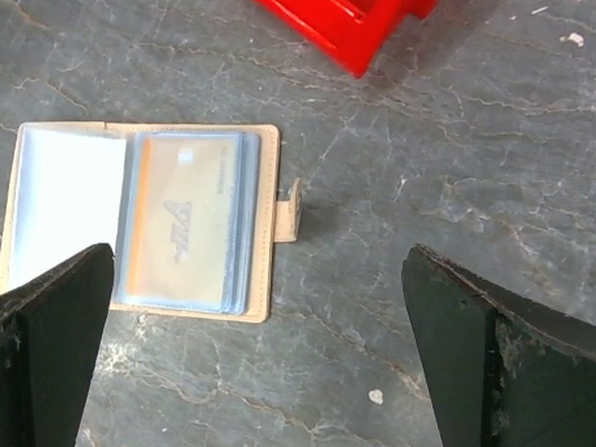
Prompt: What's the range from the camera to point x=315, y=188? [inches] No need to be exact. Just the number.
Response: 11

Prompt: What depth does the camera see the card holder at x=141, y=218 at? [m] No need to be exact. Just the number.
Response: 0.27

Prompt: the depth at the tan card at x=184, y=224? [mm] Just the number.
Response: 266

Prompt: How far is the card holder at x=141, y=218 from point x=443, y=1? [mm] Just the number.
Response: 198

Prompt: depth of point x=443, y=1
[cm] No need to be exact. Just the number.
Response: 27

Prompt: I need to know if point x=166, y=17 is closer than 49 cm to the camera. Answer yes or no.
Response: yes

